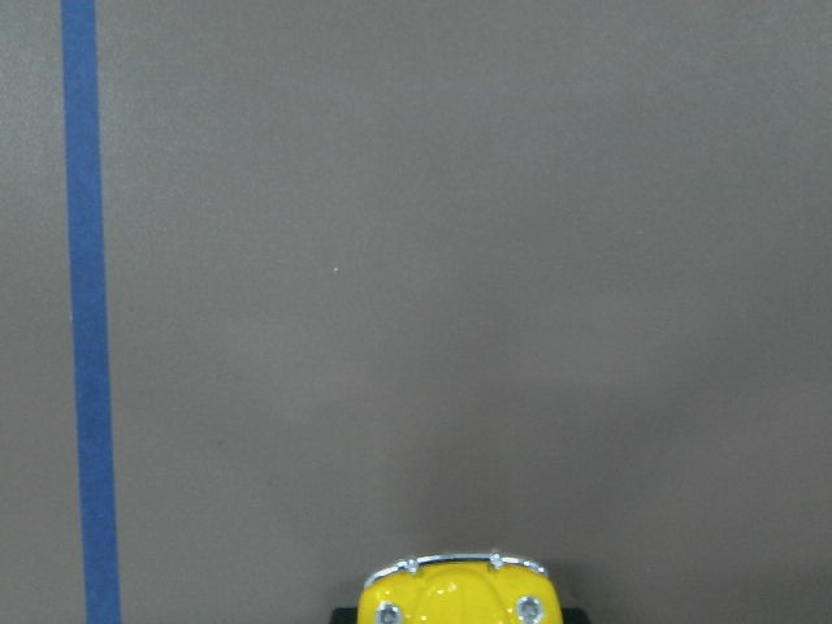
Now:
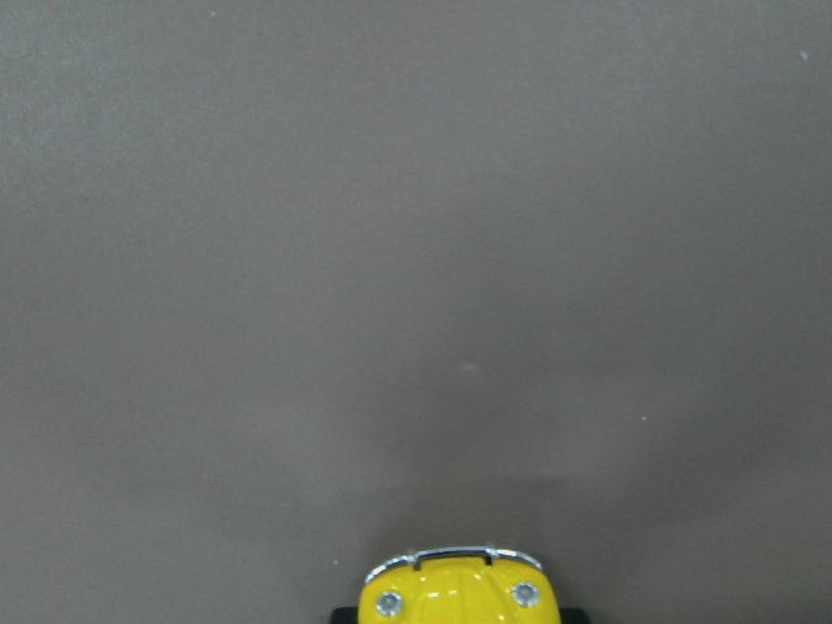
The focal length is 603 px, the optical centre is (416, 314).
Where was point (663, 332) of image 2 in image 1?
[748, 562]
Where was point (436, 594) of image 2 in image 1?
moved
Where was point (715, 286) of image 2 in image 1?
[796, 519]
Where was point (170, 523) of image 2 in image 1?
out of view
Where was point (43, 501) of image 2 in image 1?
out of view
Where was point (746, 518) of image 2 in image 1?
out of view
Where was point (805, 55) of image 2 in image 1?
out of view
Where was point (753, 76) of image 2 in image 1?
out of view
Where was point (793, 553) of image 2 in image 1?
out of view
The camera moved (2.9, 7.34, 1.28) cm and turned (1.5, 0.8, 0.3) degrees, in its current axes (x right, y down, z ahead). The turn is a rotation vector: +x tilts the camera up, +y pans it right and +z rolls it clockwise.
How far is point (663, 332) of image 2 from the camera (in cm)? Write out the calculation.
Match in image 1: (748, 562)
Lens distortion: small
With the camera's turn undone = (748, 562) rotated by (-1.5, -0.8, -0.3) degrees = (742, 577)
Disparity in y = 577 - 332 = 245 px
Pixels from centre = 577 - 314 = 263 px
Depth = (focal length * move down - pixels from centre * move ahead) / disparity = (603 * 7.34 - 263 * 1.28) / 245 = (4426.02 - 336.64) / 245 = 4089.38 / 245 = 16.7 cm
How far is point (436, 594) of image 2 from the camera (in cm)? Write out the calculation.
Match in image 1: it moved, so can't triangulate
Estimated depth: about 13.7 cm
